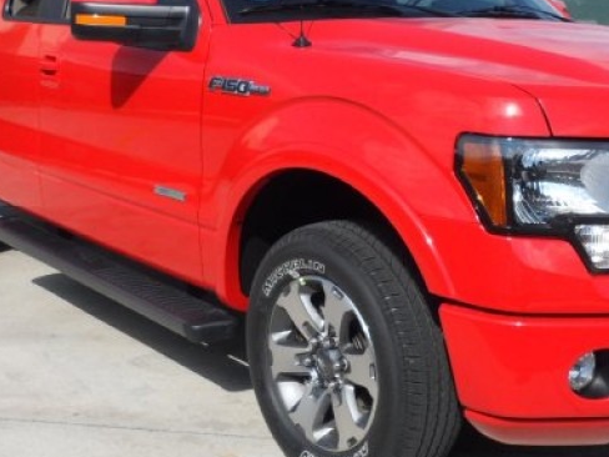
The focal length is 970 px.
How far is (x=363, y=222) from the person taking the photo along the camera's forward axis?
301 centimetres

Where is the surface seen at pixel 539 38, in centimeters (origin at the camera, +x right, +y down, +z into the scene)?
(79, -64, 320)

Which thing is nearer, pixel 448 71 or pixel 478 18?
pixel 448 71

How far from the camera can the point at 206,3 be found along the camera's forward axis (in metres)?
3.51

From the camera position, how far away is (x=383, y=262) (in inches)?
110

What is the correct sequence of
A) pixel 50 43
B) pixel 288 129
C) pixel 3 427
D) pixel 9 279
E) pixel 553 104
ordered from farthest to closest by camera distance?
1. pixel 9 279
2. pixel 50 43
3. pixel 3 427
4. pixel 288 129
5. pixel 553 104

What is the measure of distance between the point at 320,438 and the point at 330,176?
85cm

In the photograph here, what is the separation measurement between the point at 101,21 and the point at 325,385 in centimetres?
145

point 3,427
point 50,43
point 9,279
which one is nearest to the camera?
point 3,427

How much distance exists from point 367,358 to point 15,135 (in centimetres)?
257

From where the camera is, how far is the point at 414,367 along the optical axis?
271 centimetres

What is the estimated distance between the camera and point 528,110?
2.49 meters

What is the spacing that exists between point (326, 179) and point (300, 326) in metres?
0.48

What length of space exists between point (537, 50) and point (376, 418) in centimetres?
122

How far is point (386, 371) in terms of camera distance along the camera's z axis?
9.04 feet

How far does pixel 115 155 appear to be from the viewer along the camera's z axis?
3953mm

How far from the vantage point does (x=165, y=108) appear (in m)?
3.62

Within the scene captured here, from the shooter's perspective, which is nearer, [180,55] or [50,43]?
[180,55]

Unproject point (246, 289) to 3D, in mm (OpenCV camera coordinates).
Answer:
(-211, 221, 3562)

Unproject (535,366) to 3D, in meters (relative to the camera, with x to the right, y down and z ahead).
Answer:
(0.61, 0.36, 2.53)

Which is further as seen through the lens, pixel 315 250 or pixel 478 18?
pixel 478 18

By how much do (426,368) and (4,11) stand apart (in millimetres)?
3204

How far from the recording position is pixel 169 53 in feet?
11.8
